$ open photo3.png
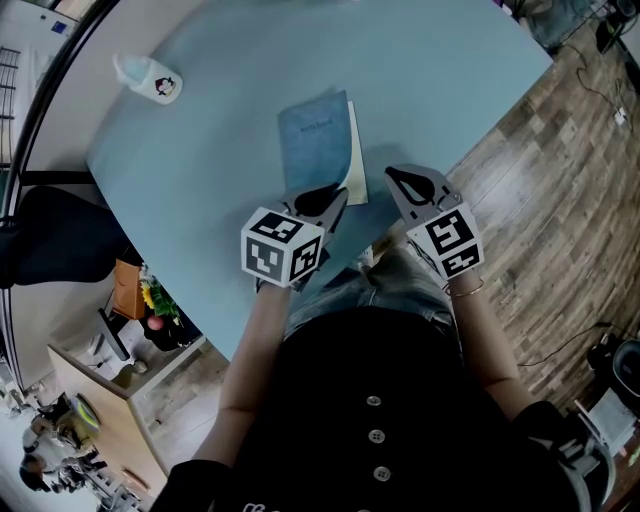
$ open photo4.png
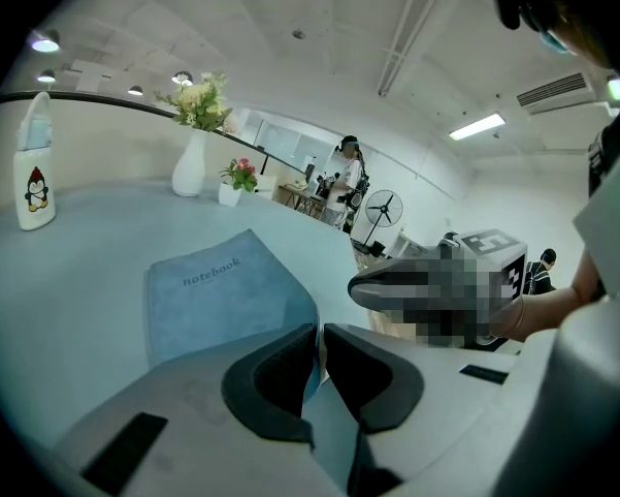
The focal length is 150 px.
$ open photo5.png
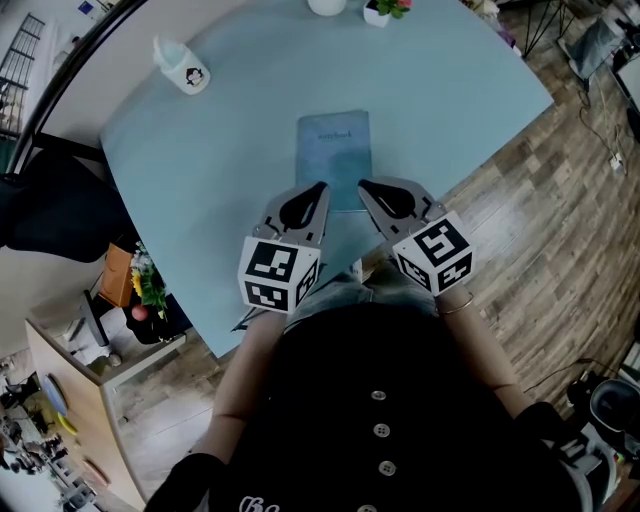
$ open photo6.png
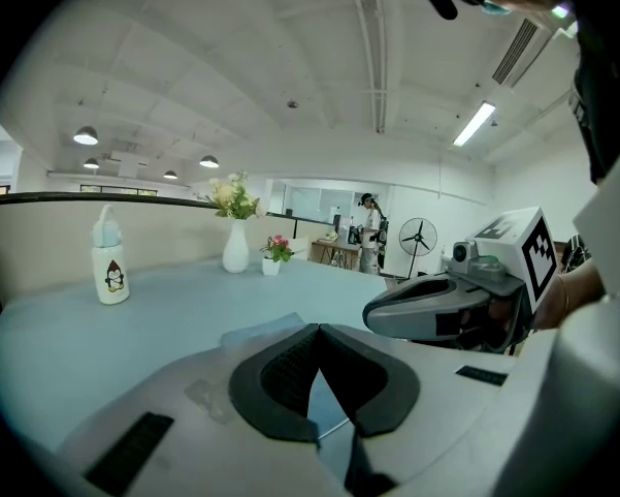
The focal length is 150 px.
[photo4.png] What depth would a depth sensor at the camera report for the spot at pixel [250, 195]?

0.68 m

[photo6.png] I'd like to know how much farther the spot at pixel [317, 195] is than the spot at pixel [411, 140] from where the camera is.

1.45 m

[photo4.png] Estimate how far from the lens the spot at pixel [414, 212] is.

3.18 m

